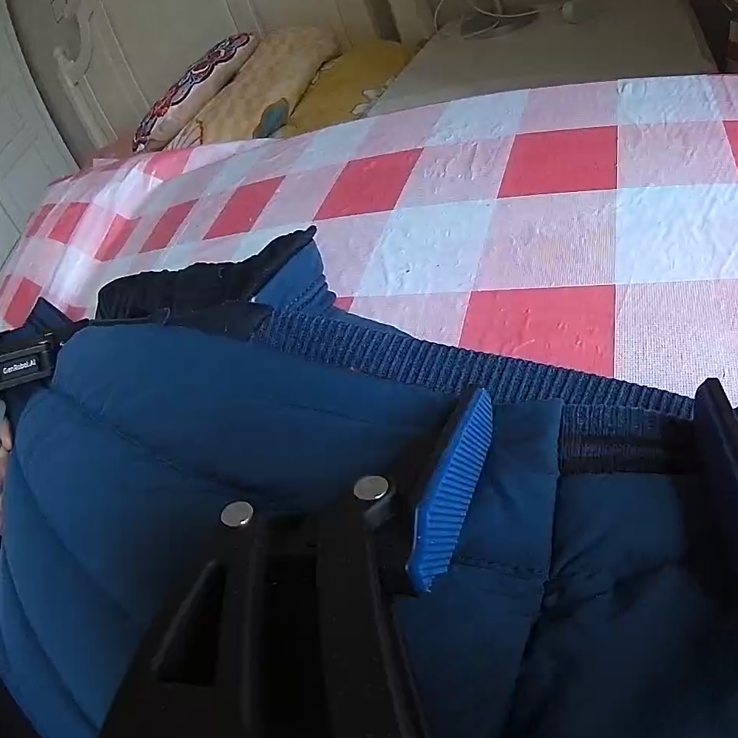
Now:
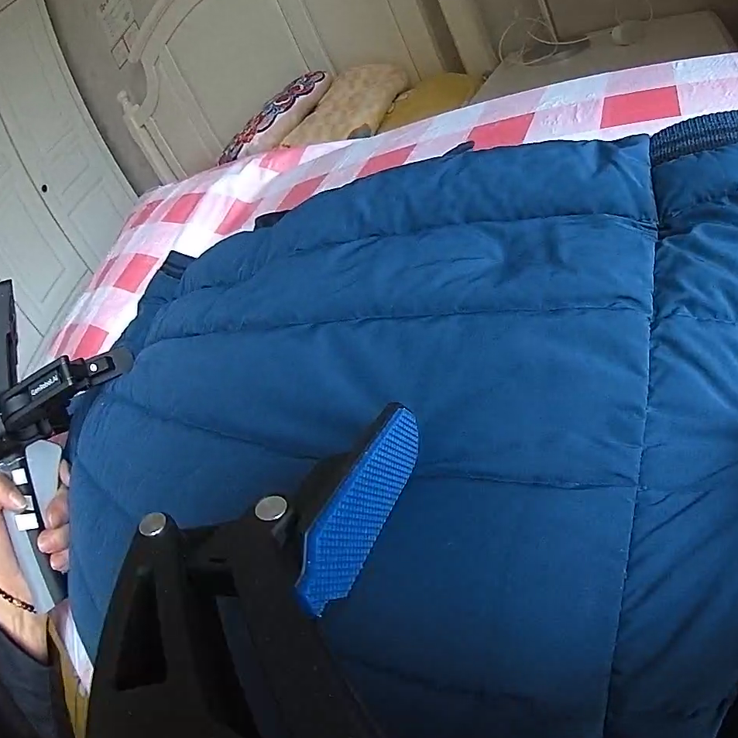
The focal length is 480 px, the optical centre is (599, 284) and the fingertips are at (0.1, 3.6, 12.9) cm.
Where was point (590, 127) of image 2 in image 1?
[485, 191]
